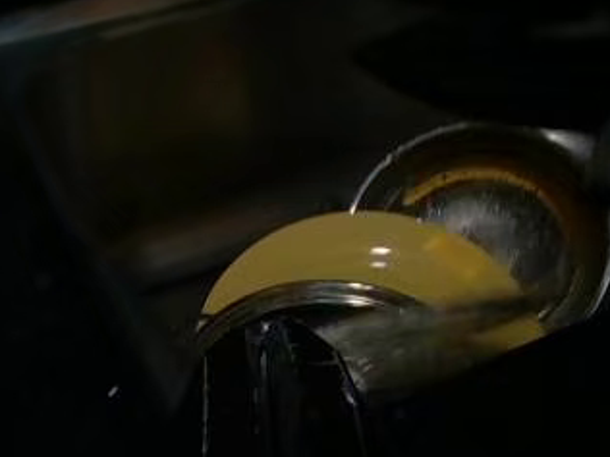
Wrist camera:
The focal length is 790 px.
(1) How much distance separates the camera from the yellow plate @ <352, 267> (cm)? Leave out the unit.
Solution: 48.6
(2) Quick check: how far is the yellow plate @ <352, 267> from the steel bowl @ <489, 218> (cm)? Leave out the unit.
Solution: 10.0
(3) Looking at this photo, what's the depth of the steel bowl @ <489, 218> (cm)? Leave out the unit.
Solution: 52.2
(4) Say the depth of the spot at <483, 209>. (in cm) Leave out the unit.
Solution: 52.5
